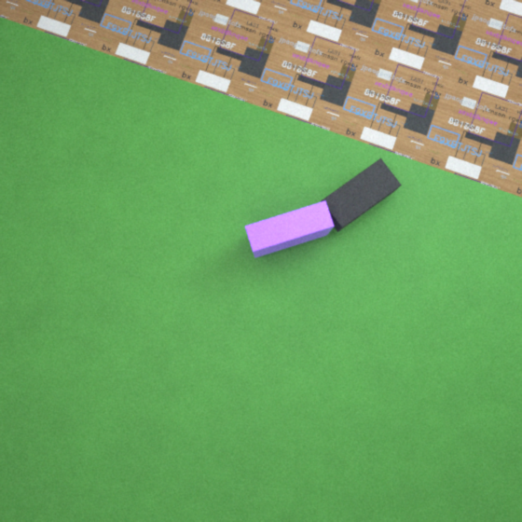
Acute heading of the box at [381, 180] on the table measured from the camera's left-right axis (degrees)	36
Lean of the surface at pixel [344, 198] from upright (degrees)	90
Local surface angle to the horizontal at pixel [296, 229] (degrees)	0
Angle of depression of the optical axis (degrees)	85
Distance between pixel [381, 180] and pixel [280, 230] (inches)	7
